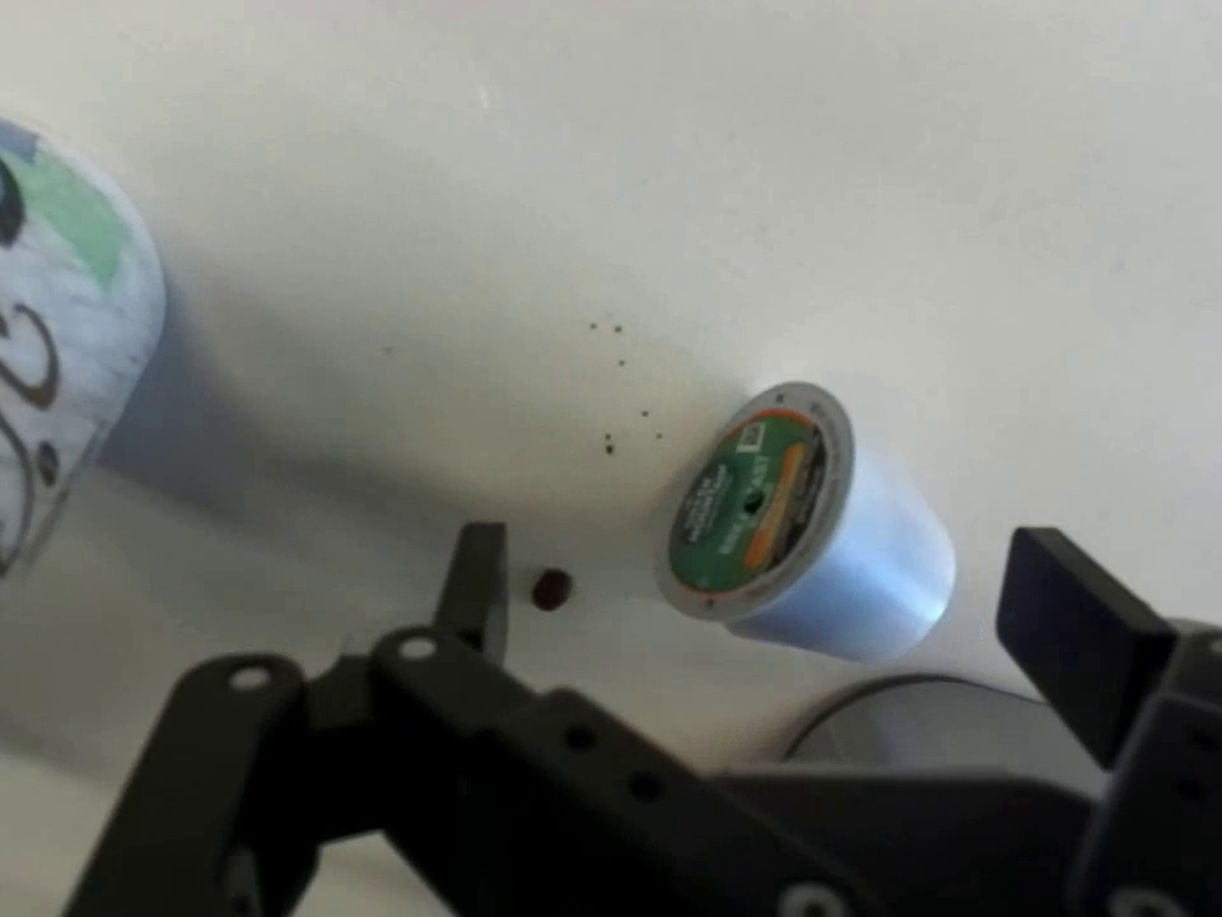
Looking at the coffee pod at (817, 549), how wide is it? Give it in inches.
2.1 in
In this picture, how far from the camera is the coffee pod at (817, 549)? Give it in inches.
6.1 in
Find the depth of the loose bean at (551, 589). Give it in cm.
21.5 cm
